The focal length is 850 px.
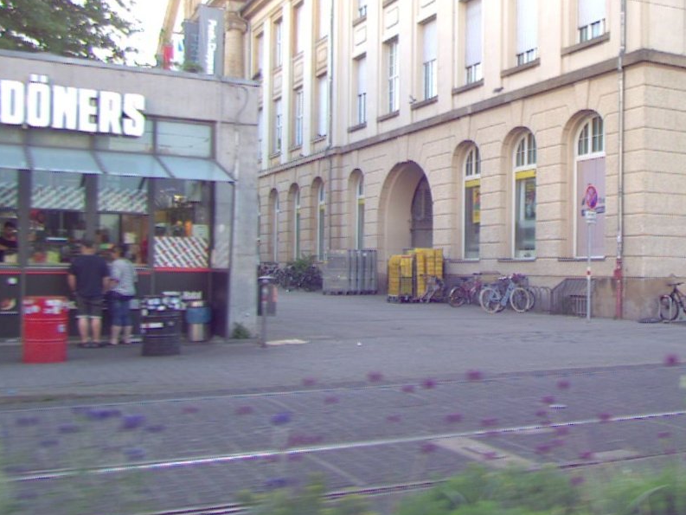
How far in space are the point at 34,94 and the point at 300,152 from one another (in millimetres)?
30494

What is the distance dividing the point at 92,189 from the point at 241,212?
8.54 ft

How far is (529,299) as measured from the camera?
83.0ft

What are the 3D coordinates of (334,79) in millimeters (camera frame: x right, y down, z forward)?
(-287, -8226, 41537)

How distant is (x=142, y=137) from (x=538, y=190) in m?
13.8

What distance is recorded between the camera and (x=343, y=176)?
40.8 metres

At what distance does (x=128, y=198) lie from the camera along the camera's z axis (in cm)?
1590

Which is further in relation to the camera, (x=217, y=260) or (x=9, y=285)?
(x=217, y=260)

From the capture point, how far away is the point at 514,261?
27.1m

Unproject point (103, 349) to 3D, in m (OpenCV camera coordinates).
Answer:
(-3.45, 1.29, 13.16)

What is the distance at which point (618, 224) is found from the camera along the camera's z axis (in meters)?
22.3

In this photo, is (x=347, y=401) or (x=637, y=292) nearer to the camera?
(x=347, y=401)

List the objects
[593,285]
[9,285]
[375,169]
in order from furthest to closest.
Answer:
[375,169] → [593,285] → [9,285]

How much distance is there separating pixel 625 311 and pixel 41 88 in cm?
1448

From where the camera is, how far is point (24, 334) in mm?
12769

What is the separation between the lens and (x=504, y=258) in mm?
27493

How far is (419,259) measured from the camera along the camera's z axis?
3008 cm

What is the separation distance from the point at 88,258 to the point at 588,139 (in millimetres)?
15298

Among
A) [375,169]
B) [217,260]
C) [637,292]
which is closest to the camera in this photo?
[217,260]

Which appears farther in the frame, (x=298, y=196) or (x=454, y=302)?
(x=298, y=196)

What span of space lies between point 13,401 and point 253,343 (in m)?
5.22

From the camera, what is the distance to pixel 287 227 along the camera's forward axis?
48.2 meters

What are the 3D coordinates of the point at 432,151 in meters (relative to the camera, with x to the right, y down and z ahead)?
(3.47, -3.90, 32.31)
